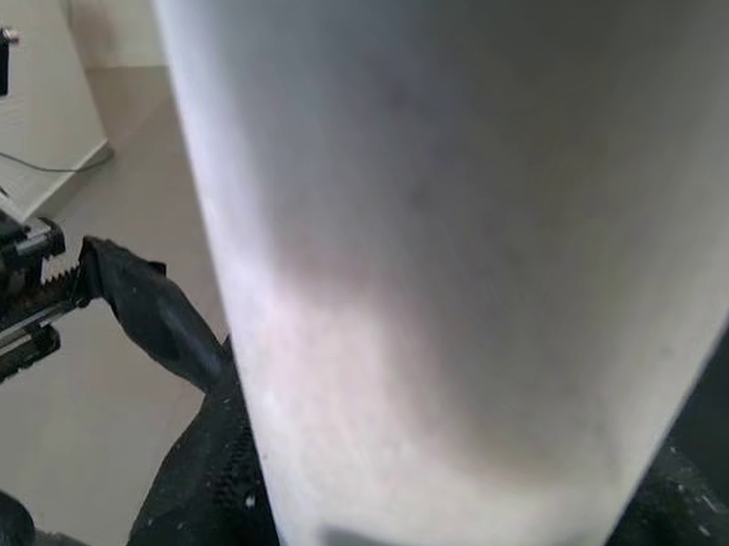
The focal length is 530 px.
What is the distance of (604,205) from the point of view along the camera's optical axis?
42 millimetres

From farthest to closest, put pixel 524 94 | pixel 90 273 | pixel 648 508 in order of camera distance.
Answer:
pixel 90 273, pixel 648 508, pixel 524 94

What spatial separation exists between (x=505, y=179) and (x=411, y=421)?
26 mm

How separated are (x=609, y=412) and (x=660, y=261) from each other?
0.017 meters

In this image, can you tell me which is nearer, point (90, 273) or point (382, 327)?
point (382, 327)

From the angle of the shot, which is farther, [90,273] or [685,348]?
[90,273]

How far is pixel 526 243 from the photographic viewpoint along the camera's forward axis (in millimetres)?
44

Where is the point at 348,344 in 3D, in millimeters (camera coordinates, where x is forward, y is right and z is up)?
(51, -2, -7)

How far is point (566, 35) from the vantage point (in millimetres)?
38

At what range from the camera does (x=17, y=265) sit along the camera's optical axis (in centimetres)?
16.6

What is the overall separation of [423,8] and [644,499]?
0.061 m

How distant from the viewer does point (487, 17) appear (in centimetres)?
3.8

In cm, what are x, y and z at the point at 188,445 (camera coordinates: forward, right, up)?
(6.7, -2.2, -2.2)

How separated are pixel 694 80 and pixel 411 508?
0.048m

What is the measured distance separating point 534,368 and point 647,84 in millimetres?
25

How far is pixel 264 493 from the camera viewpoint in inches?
2.44

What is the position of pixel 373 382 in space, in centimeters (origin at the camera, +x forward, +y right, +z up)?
(5.2, 0.1, -1.1)

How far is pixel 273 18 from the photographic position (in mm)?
42

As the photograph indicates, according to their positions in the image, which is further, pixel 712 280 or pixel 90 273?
pixel 90 273

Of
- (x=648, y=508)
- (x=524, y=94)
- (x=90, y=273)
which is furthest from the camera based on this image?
(x=90, y=273)

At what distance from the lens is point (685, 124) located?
40 mm

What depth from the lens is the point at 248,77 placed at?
0.045 meters
